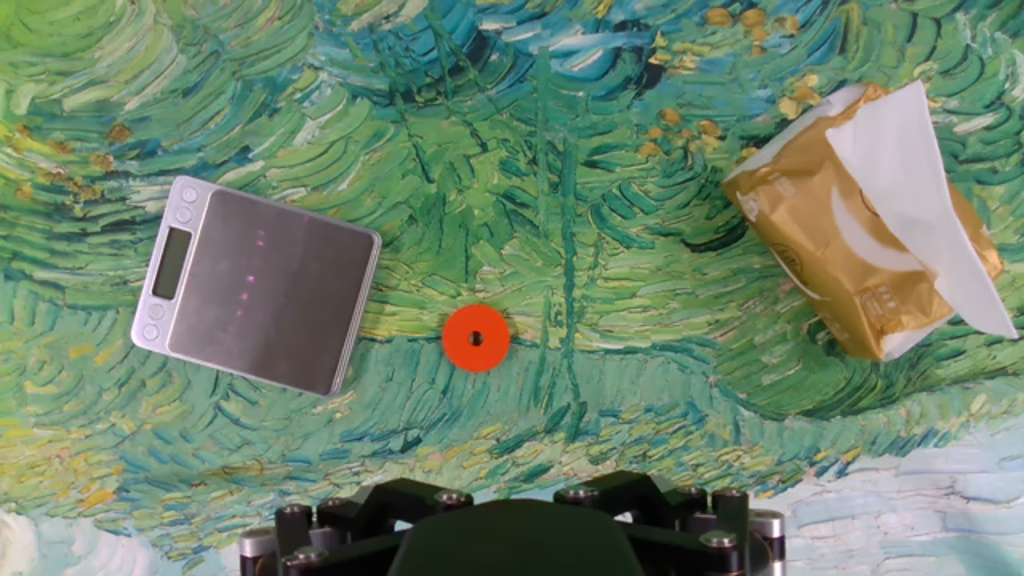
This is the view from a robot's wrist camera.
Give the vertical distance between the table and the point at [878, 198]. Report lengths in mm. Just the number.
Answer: 79
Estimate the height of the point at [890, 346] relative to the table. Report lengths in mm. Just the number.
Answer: 37
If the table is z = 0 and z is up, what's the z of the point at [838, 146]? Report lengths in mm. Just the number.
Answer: 65
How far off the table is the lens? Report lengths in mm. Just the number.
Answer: 437
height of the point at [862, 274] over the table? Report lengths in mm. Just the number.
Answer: 51
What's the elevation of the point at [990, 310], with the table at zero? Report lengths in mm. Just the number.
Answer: 103
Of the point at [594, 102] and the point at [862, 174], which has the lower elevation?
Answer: point at [594, 102]
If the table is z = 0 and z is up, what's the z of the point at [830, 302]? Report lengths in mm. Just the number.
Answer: 35
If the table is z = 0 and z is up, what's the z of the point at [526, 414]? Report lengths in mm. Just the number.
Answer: 0
